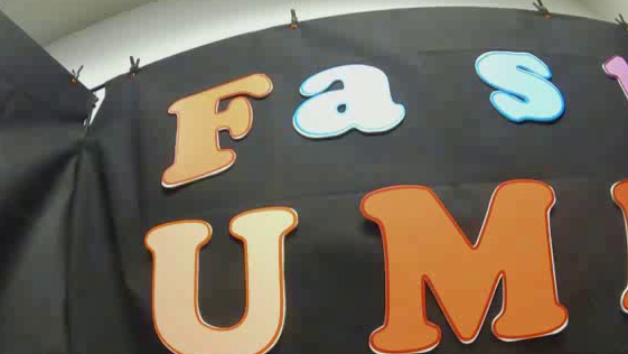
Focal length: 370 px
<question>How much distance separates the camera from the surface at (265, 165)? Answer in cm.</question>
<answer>The camera is 72 cm from the surface at (265, 165).</answer>
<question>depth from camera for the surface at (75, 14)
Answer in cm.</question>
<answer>Maybe 170 cm.</answer>
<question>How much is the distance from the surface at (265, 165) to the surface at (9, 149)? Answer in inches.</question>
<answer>About 27 in.</answer>
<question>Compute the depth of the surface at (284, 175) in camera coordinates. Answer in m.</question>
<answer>I'd say 0.70 m.</answer>
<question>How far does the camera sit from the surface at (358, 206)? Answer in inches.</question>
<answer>Approximately 24 in.</answer>
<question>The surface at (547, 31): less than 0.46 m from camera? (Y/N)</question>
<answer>N</answer>
